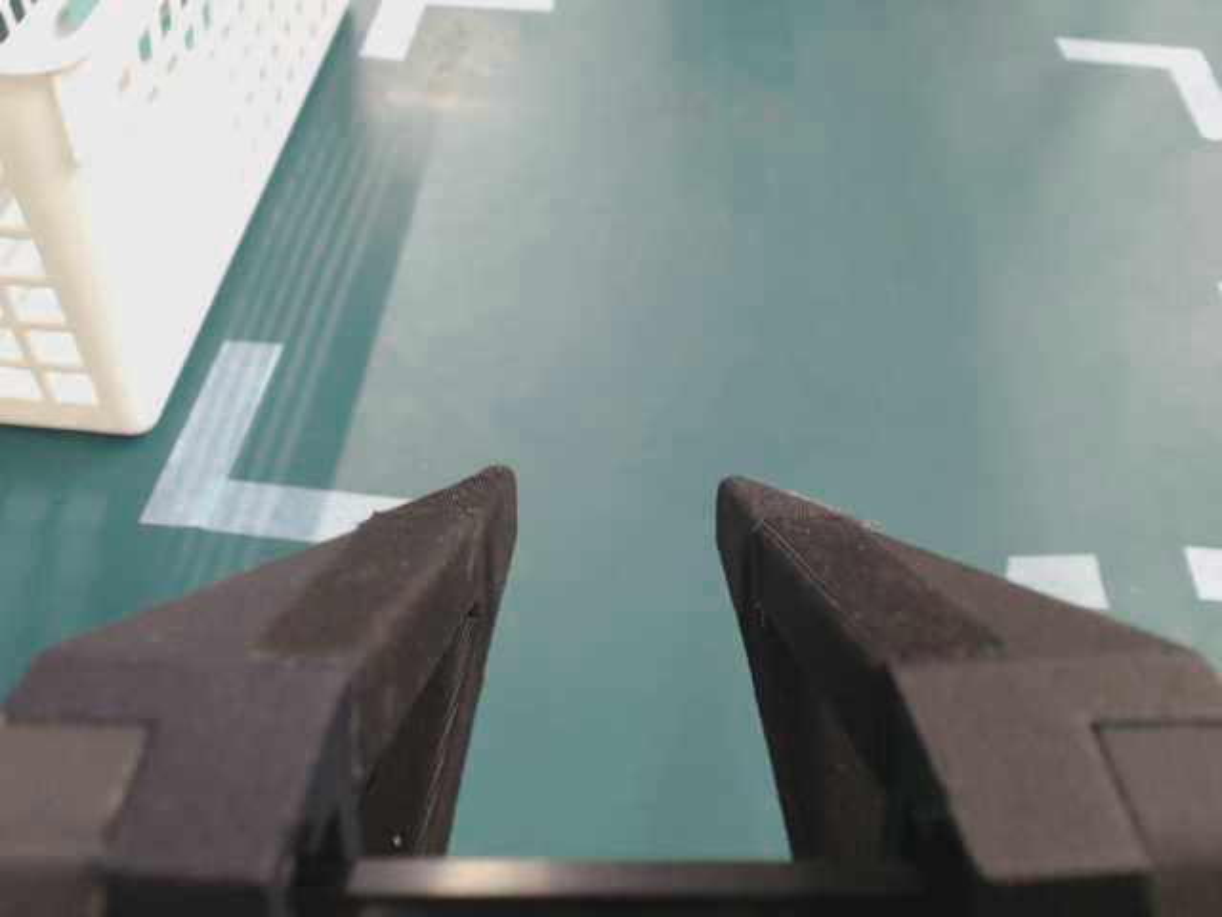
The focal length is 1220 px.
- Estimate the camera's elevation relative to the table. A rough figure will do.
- The camera is at 0.25 meters.
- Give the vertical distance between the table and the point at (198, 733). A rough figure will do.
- It's 0.20 meters up.
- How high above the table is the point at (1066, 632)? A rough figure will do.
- It's 0.20 meters up.
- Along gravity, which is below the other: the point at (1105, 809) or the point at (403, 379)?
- It's the point at (403, 379).
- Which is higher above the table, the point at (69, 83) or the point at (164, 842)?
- The point at (164, 842) is higher.
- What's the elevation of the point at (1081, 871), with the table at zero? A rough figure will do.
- It's 0.20 meters up.
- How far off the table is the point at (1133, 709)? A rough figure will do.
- Its height is 0.20 meters.
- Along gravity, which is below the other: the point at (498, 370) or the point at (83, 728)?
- It's the point at (498, 370).
